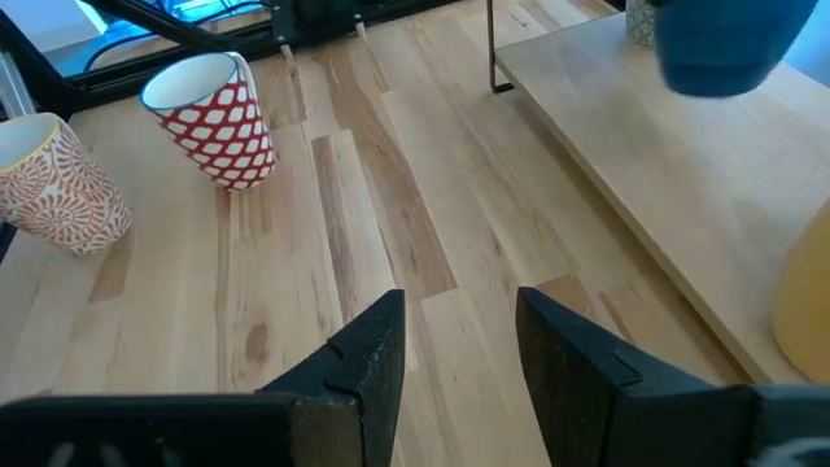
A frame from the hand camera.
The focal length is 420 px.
[request] Would the blue mug at [724, 39] take up more of the picture if it were relocated to the round coffee mug at [61, 201]'s position? Answer in JSON.
[reply] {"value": "no"}
[request] If paper is unrolled rightward across the image from beyond both, which of the patterned mug at [228, 129] or the round coffee mug at [61, 201] vanishes under it first? Answer in JSON.
[reply] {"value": "the round coffee mug"}
[request] If you reflected this image in a mirror held along its side edge, would the reflection show the round coffee mug at [61, 201] to the right or left of the blue mug at [724, 39]? Answer in JSON.
[reply] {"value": "right"}
[request] If the arm drove the camera straight at either of the patterned mug at [228, 129] or the blue mug at [724, 39] at the same speed, which would leave less time to stop before impact? Answer in JSON.
[reply] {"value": "the blue mug"}
[request] Which of the blue mug at [724, 39] or the patterned mug at [228, 129] leaves more empty space between itself and the bottom of the image? Answer in JSON.
[reply] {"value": "the blue mug"}
[request] Going from the bottom of the image toward the top, which do you get to later: the round coffee mug at [61, 201] or the patterned mug at [228, 129]? Answer in JSON.
[reply] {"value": "the patterned mug"}
